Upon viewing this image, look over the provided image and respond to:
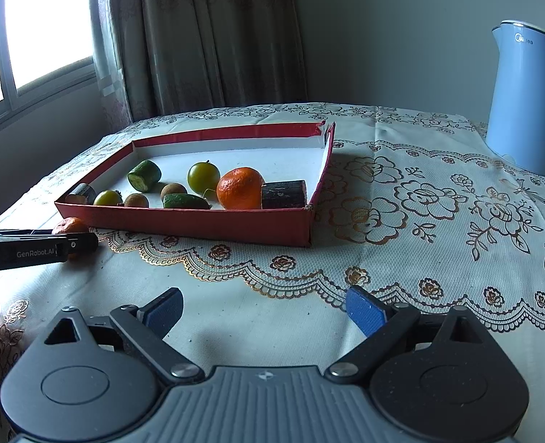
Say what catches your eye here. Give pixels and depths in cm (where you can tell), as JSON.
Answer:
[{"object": "tangerine", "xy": [69, 226], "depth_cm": 21.0}, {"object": "light blue electric kettle", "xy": [524, 97]}, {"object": "lace-patterned tablecloth", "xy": [430, 217]}]

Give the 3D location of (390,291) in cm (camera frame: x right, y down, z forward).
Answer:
(7.6, 4.5, 15.9)

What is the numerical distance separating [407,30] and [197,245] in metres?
1.10

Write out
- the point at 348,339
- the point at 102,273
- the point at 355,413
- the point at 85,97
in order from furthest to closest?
the point at 85,97, the point at 102,273, the point at 348,339, the point at 355,413

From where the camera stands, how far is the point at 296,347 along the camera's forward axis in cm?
13.7

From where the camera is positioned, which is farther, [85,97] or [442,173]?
[85,97]

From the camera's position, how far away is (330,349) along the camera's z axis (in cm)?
13.4

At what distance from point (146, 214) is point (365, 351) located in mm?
209

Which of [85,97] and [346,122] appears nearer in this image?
[346,122]

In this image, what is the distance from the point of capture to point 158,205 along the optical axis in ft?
0.91

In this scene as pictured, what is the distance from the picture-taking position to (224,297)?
6.79 inches

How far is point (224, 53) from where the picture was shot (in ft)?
2.85

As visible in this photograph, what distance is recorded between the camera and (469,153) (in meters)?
0.31

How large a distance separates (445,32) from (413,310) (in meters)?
1.10

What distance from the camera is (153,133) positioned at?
539 mm

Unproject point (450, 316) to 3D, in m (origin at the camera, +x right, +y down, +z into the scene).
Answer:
(0.062, 0.032, 0.075)

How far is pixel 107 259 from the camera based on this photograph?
0.710 feet

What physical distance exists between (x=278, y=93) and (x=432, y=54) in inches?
28.45
